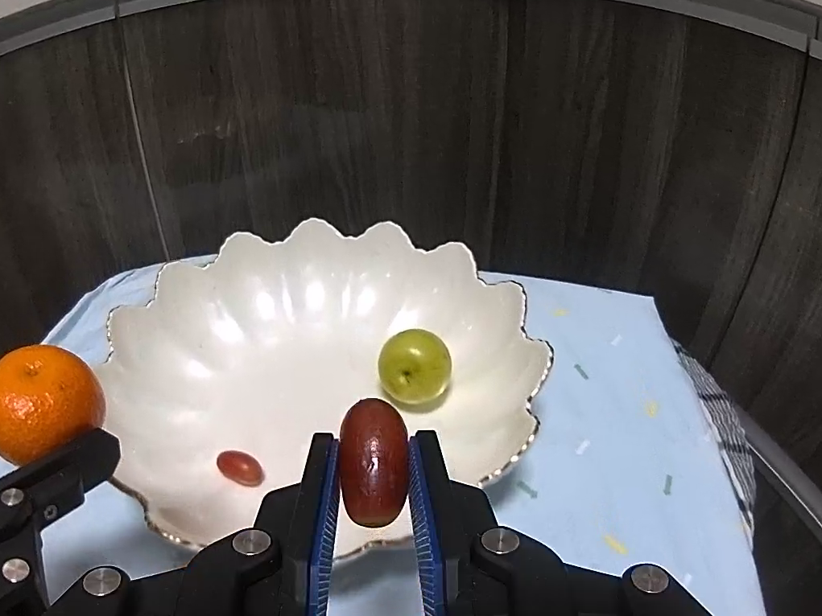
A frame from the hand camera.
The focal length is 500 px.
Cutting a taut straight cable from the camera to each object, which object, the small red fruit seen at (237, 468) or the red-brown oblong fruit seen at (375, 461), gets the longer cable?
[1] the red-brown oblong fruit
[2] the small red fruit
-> 2
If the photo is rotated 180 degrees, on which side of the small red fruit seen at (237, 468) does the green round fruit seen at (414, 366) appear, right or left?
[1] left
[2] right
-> 1
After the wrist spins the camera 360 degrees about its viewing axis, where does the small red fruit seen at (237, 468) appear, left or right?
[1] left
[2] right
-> 1
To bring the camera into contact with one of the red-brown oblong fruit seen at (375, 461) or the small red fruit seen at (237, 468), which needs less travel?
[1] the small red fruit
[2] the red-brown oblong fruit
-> 2
